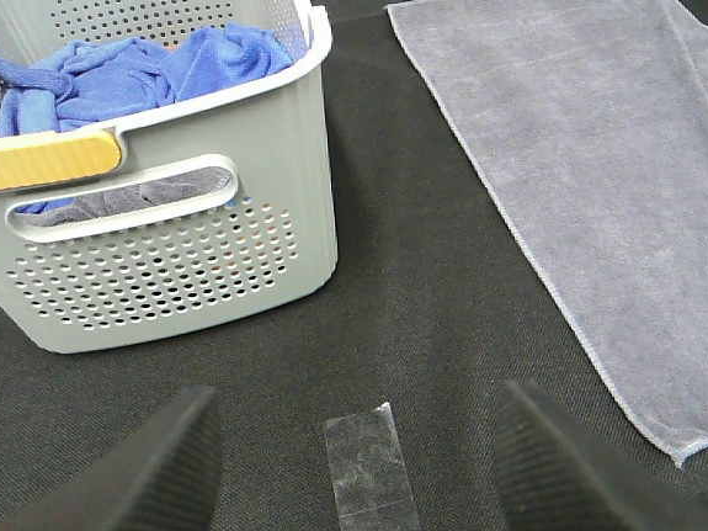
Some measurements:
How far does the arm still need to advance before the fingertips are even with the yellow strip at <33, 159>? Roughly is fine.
0.19 meters
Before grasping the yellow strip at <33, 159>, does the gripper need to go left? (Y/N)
Y
